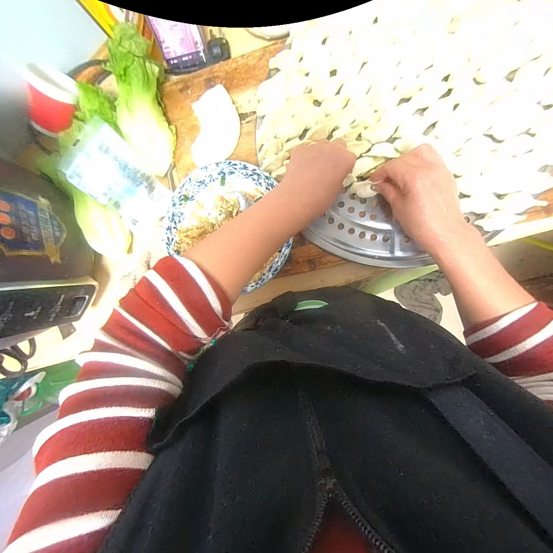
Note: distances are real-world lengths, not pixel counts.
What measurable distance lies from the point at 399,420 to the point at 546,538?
0.065 metres

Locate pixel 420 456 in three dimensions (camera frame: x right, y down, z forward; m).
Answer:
(0.077, 0.097, 0.135)

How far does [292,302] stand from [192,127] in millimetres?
345

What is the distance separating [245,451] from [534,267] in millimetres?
1537

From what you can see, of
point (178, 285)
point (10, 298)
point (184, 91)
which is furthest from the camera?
point (184, 91)

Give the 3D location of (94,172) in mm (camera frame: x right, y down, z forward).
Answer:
(-291, -166, 402)

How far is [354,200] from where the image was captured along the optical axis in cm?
38.6

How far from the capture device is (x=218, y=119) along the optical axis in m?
0.399

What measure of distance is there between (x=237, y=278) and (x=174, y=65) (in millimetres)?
442

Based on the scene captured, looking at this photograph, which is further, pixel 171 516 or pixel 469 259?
pixel 469 259

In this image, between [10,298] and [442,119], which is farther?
[442,119]

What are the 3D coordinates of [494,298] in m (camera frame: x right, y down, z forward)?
(0.234, 0.024, 0.269)

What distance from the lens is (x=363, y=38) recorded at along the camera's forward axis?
369 mm

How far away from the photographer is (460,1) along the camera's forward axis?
337 mm

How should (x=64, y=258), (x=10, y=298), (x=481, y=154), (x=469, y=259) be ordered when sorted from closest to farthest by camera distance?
(x=469, y=259), (x=10, y=298), (x=481, y=154), (x=64, y=258)

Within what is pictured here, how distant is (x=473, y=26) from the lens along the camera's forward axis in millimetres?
342

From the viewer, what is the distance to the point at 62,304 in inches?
15.10

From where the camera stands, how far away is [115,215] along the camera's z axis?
429mm

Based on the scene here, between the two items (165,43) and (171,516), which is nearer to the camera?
(171,516)

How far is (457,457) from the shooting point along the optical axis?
134 mm

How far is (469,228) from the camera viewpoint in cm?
28.2

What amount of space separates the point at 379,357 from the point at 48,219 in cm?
46.6

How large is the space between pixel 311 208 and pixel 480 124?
283mm
